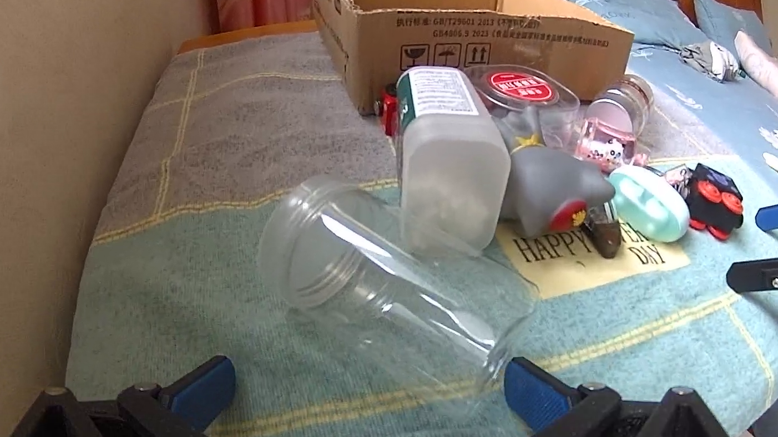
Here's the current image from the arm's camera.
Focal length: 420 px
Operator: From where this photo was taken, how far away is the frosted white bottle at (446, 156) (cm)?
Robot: 15.3
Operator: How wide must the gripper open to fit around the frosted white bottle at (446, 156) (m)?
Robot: 0.045
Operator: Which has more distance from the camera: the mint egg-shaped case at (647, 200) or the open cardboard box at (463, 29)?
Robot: open cardboard box
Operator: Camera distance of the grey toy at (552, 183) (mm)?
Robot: 174
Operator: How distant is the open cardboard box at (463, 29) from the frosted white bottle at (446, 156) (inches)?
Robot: 5.9
